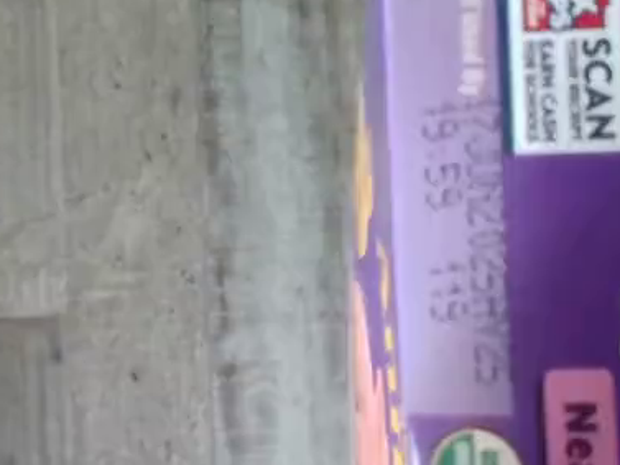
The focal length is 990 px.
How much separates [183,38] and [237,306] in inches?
4.46

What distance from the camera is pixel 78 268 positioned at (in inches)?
16.01

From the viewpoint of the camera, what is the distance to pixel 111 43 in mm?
410

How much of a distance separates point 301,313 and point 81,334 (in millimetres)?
90

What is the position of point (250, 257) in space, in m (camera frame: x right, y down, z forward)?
(-0.024, 0.010, 0.407)

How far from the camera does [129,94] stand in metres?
0.410

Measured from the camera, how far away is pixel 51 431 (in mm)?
404

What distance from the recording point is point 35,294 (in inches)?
15.99

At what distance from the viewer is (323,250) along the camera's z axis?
16.02 inches

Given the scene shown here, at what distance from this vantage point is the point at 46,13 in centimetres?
41.1

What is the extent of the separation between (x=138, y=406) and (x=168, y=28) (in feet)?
0.512

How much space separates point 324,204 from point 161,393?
10.2 centimetres

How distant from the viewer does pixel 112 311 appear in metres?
0.406

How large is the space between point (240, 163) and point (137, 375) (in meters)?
0.096

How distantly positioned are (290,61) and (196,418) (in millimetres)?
151

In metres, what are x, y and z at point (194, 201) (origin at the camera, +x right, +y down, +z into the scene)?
(-0.048, -0.013, 0.408)

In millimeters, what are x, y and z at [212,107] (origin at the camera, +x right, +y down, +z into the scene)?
(-40, -52, 409)

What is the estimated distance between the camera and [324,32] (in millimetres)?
411
